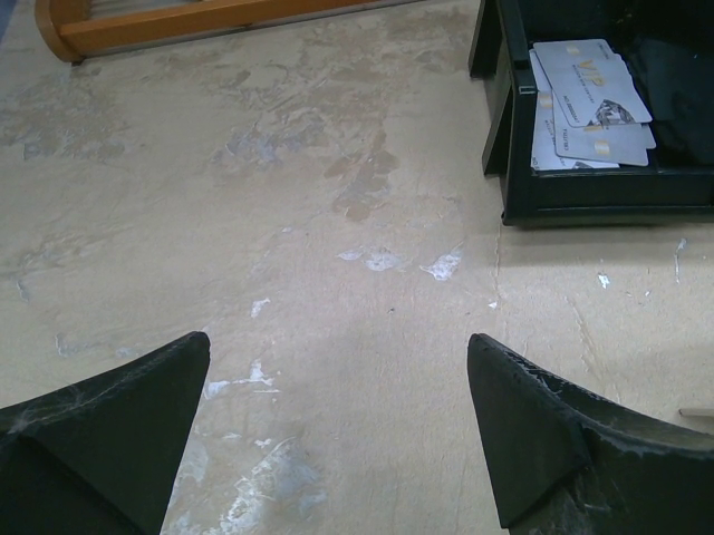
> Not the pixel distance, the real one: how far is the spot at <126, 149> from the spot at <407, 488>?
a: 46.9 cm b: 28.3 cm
b
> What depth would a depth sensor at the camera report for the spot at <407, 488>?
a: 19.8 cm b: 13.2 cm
a
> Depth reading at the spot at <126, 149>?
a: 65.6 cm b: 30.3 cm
b
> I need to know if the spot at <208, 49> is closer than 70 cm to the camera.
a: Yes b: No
a
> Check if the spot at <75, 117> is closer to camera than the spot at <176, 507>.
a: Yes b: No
b
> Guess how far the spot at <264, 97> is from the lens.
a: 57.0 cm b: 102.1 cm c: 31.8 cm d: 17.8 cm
c
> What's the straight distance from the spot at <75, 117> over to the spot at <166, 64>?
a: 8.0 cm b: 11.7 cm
a
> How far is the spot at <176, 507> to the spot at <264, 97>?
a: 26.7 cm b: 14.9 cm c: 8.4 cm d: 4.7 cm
a
